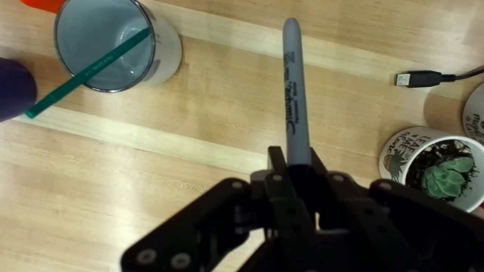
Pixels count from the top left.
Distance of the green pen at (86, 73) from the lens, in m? 0.203 m.
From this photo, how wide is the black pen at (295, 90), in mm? 11 mm.
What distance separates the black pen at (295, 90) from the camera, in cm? 15.7 cm.
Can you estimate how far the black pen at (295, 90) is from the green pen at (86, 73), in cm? 15.3 cm.
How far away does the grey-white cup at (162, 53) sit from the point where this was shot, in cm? 22.0 cm.
